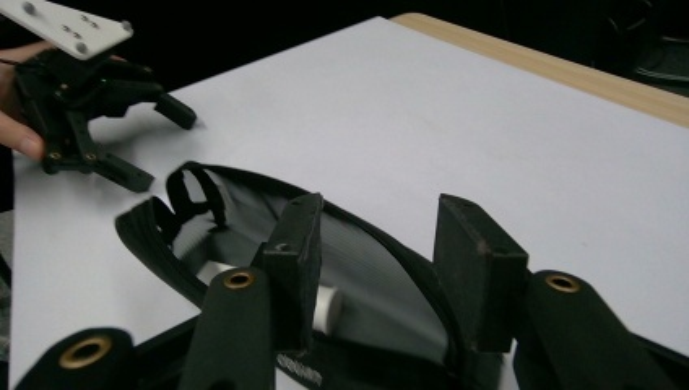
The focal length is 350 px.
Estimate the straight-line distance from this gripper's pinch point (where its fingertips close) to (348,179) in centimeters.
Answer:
18.5

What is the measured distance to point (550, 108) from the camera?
1.091 feet

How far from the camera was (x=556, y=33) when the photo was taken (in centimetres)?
138.1

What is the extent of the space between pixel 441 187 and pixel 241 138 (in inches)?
7.94

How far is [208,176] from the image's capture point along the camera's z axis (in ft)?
0.77

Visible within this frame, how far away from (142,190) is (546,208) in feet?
1.07

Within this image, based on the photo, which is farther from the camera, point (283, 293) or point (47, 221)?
point (47, 221)

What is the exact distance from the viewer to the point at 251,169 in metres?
0.32

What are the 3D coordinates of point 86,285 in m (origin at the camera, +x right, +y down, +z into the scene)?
(-0.181, 0.063, 0.248)

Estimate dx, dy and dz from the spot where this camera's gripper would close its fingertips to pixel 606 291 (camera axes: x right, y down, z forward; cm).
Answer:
(14.6, 4.8, 9.3)

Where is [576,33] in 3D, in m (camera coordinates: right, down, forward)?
(0.897, -0.626, 1.346)

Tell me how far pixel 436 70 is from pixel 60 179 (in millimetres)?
406

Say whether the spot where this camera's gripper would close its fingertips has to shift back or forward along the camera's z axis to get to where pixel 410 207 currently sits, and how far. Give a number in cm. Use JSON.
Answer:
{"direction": "forward", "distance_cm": 15.4}

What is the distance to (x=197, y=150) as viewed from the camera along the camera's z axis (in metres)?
0.35

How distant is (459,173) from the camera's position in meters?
0.29

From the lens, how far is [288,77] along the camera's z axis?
432mm

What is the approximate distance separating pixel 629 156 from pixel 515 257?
0.29 metres

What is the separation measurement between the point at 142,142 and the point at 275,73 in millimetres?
175

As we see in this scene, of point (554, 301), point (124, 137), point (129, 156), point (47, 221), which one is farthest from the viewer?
point (124, 137)

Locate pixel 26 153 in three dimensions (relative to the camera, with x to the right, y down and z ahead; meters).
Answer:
(-0.238, -0.032, 0.264)

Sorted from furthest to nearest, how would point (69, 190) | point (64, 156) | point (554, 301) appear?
point (69, 190) > point (64, 156) > point (554, 301)

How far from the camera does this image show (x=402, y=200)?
0.27 m

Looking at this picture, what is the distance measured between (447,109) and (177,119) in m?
0.28

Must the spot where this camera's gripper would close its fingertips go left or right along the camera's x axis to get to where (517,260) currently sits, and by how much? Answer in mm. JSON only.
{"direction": "right", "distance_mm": 25}

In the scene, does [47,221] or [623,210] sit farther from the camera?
[47,221]

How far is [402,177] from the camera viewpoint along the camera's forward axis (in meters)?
0.29
